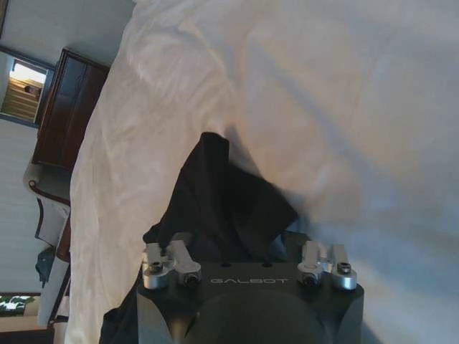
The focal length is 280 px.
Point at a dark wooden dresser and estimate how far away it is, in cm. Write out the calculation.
Pixel: (79, 80)
Opposite edges: (47, 165), (86, 58)
Apparent size = √((86 − 47)² + (165 − 58)²) = 114 px
Actual size ≈ 108.6 cm
Distance = focal length × actual size / apparent size = 280 × 108.6 / 114 = 266.7 cm
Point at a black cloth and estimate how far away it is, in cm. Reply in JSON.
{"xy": [233, 213], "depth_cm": 27.0}
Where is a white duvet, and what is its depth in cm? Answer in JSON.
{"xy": [332, 96], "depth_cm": 22.2}
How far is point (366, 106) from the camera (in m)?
0.197
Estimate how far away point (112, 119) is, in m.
0.916
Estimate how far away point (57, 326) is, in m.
3.965
